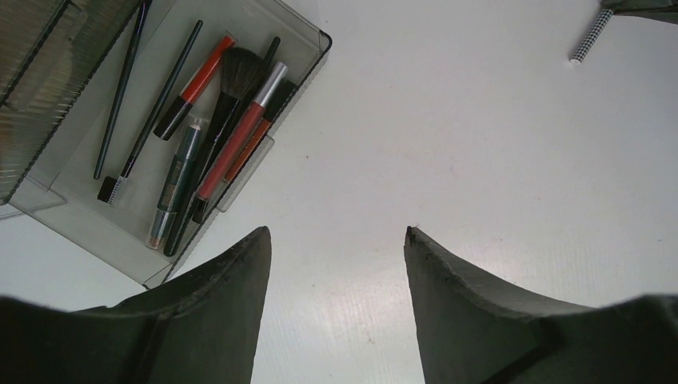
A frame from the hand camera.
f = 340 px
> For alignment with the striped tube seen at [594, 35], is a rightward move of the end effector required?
yes
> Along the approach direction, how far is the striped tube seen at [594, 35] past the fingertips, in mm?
223
